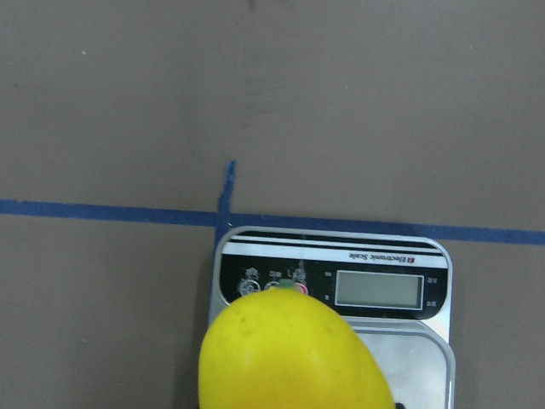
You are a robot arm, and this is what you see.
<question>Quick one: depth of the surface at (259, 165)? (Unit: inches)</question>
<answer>11 in.</answer>
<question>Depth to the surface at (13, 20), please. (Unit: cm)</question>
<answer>26 cm.</answer>
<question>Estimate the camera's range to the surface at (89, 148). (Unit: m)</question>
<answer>0.26 m.</answer>
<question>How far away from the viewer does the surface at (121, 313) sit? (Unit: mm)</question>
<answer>263 mm.</answer>
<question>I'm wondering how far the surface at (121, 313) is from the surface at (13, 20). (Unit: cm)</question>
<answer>21 cm.</answer>
